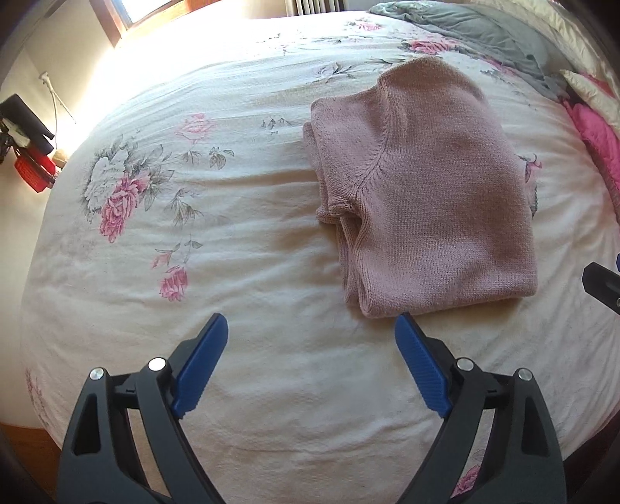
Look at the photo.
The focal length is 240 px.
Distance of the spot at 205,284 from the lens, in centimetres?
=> Close to 24.2 centimetres.
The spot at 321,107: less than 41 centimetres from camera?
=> yes
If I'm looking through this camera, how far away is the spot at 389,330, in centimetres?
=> Close to 20.7 centimetres.
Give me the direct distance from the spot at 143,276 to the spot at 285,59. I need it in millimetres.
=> Somewhere around 518 millimetres.
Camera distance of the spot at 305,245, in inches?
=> Looks like 9.8 inches.
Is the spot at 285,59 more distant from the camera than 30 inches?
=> no
